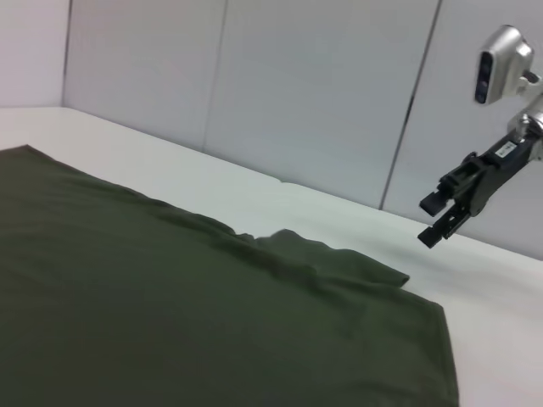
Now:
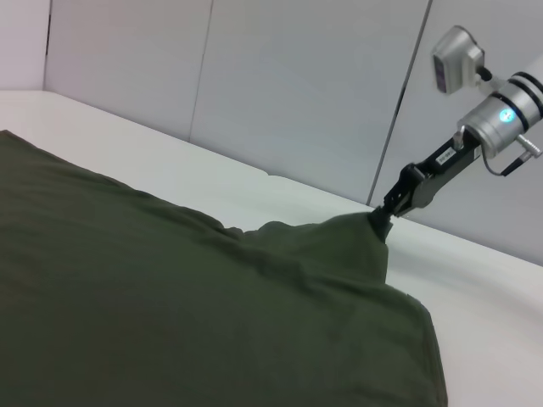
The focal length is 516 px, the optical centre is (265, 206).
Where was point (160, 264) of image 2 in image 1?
[175, 269]
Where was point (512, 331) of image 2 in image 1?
[525, 330]
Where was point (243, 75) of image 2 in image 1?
[254, 85]
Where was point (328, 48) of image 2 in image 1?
[337, 57]
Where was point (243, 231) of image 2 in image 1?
[255, 237]
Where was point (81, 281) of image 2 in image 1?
[100, 285]
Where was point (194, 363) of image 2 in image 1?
[209, 360]
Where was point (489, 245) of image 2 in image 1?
[504, 246]
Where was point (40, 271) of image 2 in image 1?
[60, 276]
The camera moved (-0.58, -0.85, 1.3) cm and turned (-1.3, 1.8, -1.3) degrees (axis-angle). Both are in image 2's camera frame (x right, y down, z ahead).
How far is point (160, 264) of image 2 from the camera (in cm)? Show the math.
In image 1: (175, 269)
Lens distortion: small
Without the rotation = (175, 269) rotated by (1.3, -1.8, 1.3) degrees = (157, 255)
Shift in y = 255 - 264 = -9 px, too small to triangulate
Depth ~ 51.8 cm
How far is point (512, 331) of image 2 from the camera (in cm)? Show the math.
In image 1: (525, 330)
Lens distortion: small
Without the rotation = (525, 330) rotated by (1.3, -1.8, 1.3) degrees = (501, 321)
Shift in x = 501 - 512 = -11 px
Pixels from centre = 501 - 265 = 236 px
Depth = (focal length * move right - pixels from centre * move ahead) / shift = (516 * (-0.58) - 236 * 1.3) / (-11) = (-299.28 - 306.8) / (-11) = -606.08 / (-11) = 55.1 cm
